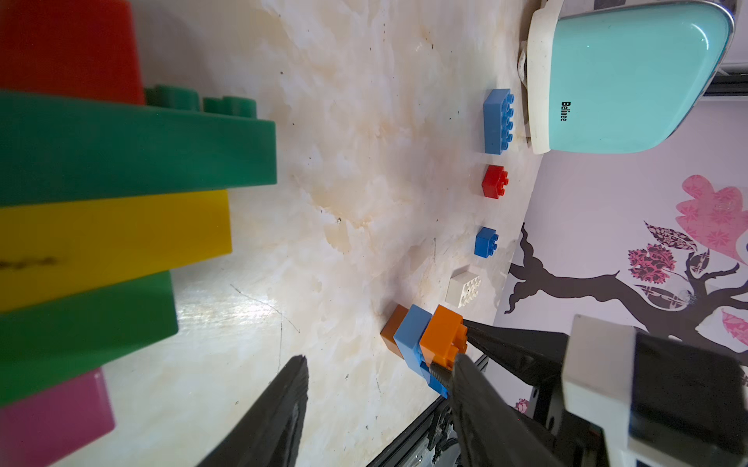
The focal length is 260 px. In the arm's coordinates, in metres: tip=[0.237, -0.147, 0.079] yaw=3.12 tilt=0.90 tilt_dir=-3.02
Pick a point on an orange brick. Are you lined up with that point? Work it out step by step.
Orange brick: pixel (442, 339)
Spot straight below the gripper: (277, 301)
Gap right in the picture ≈ 0.088 m
Gap up in the picture ≈ -0.056 m
Picture right, in the arm's axes = (cos(yaw), sin(yaw)) = (cos(3.12), sin(3.12)) = (-1.000, 0.022)
Picture up, in the arm's axes = (-sin(yaw), cos(yaw)) = (-0.022, -1.000)
Move = gap right * picture right + gap up * picture up = 0.088 * (-1.000, 0.022) + (-0.056) * (-0.022, -1.000) = (-0.087, 0.058) m
Target = tip + move = (0.237, -0.147) + (-0.087, 0.058) = (0.150, -0.089) m
Distance to move = sqrt((-0.087)^2 + 0.058^2) = 0.105 m
Lined up (within 0.02 m)? 0.105 >= 0.02, so no
